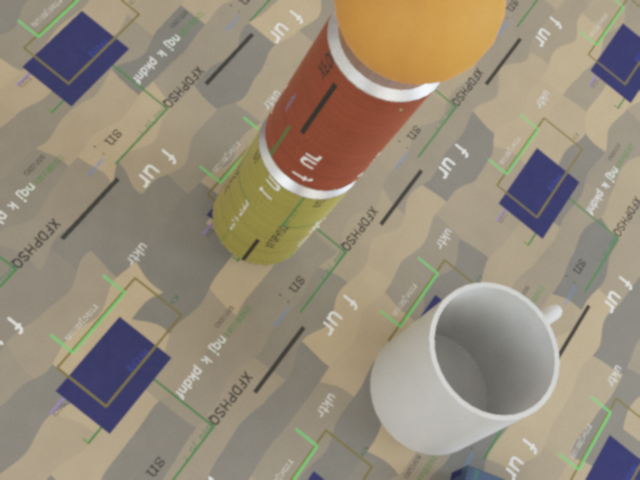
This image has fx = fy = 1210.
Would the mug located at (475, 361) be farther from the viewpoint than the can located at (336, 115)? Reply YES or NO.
YES
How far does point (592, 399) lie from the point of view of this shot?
~86.3 cm
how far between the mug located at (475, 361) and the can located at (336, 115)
~27.4 cm
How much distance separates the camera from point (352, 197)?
~86.0 cm
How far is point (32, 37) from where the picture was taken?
~82.5 cm
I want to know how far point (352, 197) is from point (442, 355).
~12.9 cm
